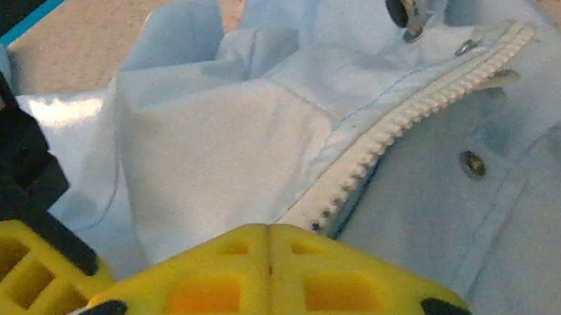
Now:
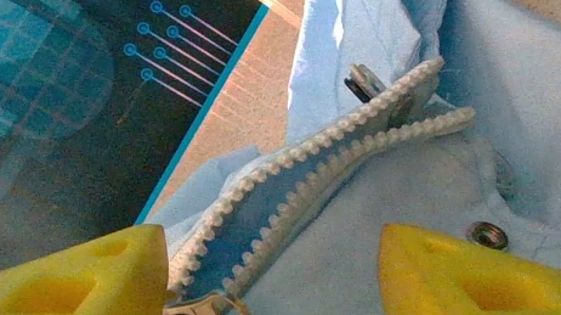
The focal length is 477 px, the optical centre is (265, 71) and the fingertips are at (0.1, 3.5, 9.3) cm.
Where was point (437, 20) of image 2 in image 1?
out of view
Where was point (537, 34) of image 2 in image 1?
[523, 14]
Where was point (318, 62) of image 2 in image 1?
out of view
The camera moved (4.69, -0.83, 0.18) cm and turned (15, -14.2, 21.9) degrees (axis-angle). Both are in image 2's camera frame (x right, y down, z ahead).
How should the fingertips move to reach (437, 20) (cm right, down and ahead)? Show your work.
In image 1: out of view, so can't triangulate
Depth ≈ 21.4 cm
Right of the camera = (x - centre x) * depth / focal length = (437 - 265) * 21.4 / 477 = 7.7 cm
Down from the camera = (y - centre y) * depth / focal length = (20 - 71) * 21.4 / 477 = -2.3 cm
From the fingertips = (right, down, depth) - fingertips = (7.7, -2.3, 21.4) - (0.1, 3.5, 9.3) = (7.6, -5.8, 12.1) cm
Between the fingers? no
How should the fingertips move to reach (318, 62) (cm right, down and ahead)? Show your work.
In image 1: out of view, so can't triangulate
Depth ≈ 32.0 cm
Right of the camera = (x - centre x) * depth / focal length = (318 - 265) * 32.0 / 477 = 3.6 cm
Down from the camera = (y - centre y) * depth / focal length = (62 - 71) * 32.0 / 477 = -0.6 cm
From the fingertips = (right, down, depth) - fingertips = (3.6, -0.6, 32.0) - (0.1, 3.5, 9.3) = (3.5, -4.1, 22.7) cm
Between the fingers? no
